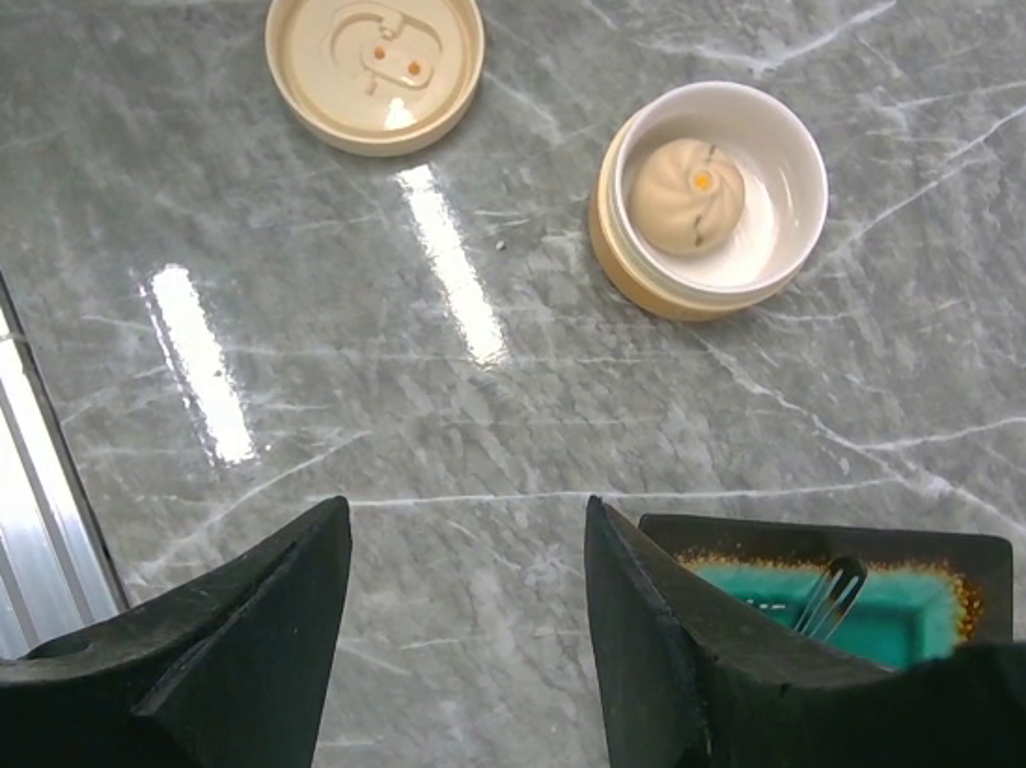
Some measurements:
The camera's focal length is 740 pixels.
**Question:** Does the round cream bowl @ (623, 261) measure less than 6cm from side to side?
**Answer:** no

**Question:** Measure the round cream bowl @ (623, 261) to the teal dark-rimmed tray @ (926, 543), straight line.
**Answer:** About 22.4cm apart.

